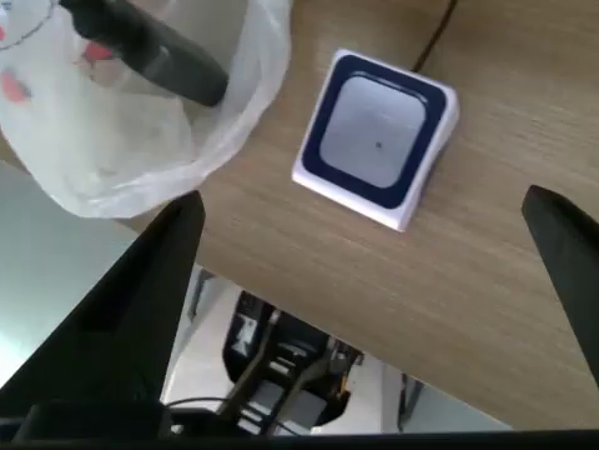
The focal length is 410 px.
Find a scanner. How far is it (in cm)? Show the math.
Pixel: (376, 138)
Edge pixels: (345, 206), (404, 70)
Span in pixels = √((404 - 345)² + (206 - 70)²) = 148 px
True span ≈ 9.9 cm
Depth = focal length · true span / span in pixels = 410 · 9.9 / 148 = 27.4 cm
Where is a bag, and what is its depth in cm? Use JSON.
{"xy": [119, 138], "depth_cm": 38.9}
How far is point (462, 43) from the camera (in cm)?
31.6
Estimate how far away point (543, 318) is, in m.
0.296
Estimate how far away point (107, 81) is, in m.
0.387
